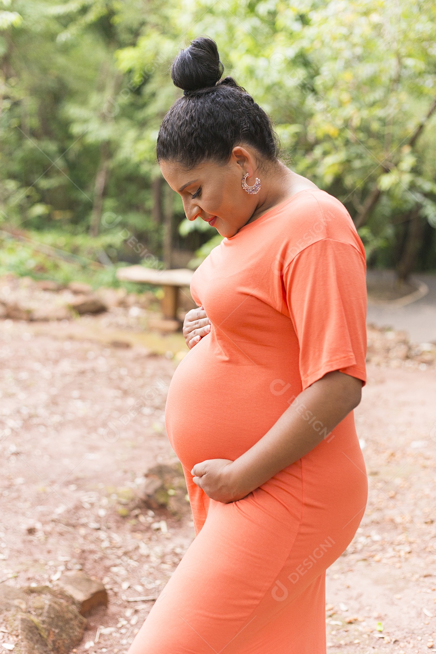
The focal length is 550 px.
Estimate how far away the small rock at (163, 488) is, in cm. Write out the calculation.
Edge pixels: (173, 463), (173, 514)
True size ≈ 30.7 cm
Apparent size = 514 - 463 = 51 px
Distance from the camera = focal length · true size / apparent size = 550 · 30.7 / 51 = 331.1 cm
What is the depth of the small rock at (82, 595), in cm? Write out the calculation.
Edge pixels: (68, 571), (97, 605)
True size ≈ 19.2 cm
Apparent size = √((97 - 68)² + (605 - 571)²) = 45 px
Distance from the camera = focal length · true size / apparent size = 550 · 19.2 / 45 = 234.7 cm
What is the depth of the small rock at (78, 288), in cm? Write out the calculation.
Edge pixels: (68, 288), (92, 288)
True size ≈ 38.2 cm
Apparent size = 92 - 68 = 24 px
Distance from the camera = focal length · true size / apparent size = 550 · 38.2 / 24 = 875.4 cm
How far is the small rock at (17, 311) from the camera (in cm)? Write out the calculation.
Edge pixels: (1, 307), (31, 310)
True size ≈ 38.2 cm
Apparent size = √((31 - 1)² + (310 - 307)²) = 30 px
Distance from the camera = focal length · true size / apparent size = 550 · 38.2 / 30 = 700.3 cm
